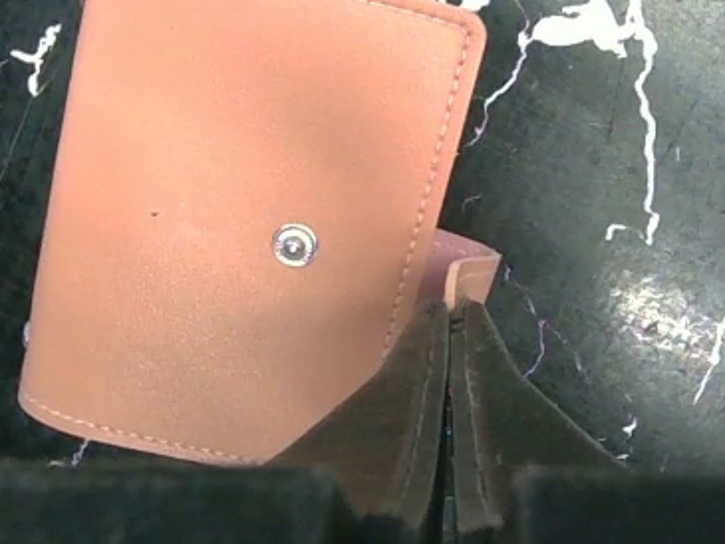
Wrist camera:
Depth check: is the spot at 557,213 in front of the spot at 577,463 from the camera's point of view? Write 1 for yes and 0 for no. 0
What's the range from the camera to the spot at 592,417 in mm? 194
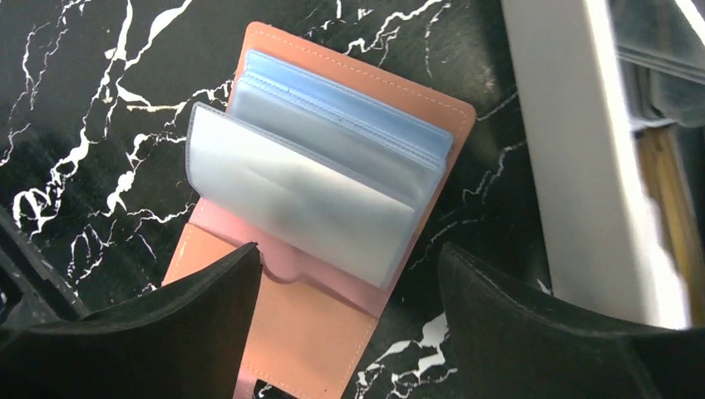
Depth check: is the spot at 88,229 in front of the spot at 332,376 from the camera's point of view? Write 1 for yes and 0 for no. 0
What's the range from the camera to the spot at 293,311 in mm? 172
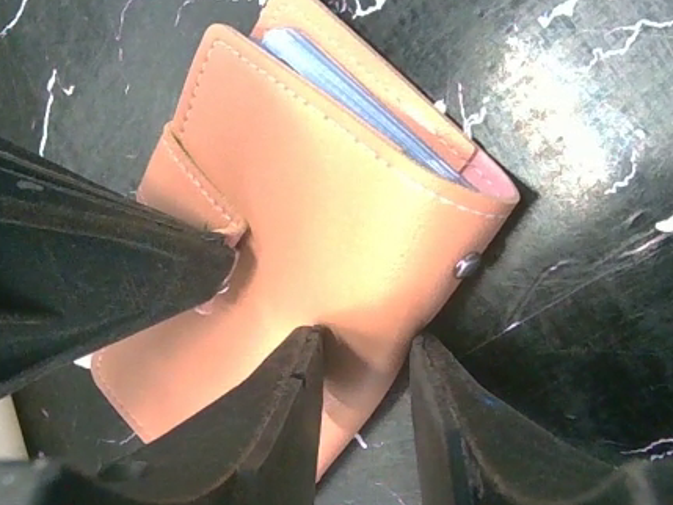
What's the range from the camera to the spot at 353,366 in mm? 147
